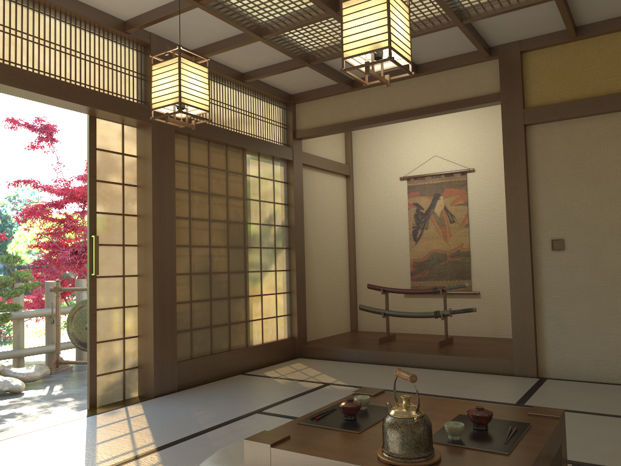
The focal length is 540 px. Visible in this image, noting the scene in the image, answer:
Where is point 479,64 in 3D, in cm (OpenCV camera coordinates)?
(160, -160, 510)

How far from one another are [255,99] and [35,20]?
2416 millimetres

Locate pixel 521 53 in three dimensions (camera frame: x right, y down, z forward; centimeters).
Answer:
(192, -163, 489)

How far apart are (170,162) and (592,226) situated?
3.61 meters

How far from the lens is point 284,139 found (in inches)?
243

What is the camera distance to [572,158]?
4633 millimetres

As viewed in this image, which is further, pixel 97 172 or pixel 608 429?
pixel 97 172

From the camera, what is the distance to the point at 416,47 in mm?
4944

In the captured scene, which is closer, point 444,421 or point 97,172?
point 444,421

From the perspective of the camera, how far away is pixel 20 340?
6189 mm

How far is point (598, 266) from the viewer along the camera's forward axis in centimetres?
450

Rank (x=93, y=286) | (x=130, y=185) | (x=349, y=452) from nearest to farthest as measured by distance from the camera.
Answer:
(x=349, y=452) → (x=93, y=286) → (x=130, y=185)

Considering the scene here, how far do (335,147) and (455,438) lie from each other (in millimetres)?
5450

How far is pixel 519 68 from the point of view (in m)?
4.83

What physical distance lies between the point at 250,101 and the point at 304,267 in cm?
195

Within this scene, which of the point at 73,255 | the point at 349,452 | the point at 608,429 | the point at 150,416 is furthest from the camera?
the point at 73,255

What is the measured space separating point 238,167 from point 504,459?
415 cm

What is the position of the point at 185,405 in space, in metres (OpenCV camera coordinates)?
(-0.94, 1.29, 4.02)

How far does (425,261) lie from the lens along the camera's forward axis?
6.72m

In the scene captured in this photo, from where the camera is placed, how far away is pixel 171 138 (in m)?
4.60

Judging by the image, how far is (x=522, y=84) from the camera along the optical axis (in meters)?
4.83

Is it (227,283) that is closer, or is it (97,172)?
(97,172)

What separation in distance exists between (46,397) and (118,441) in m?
2.10
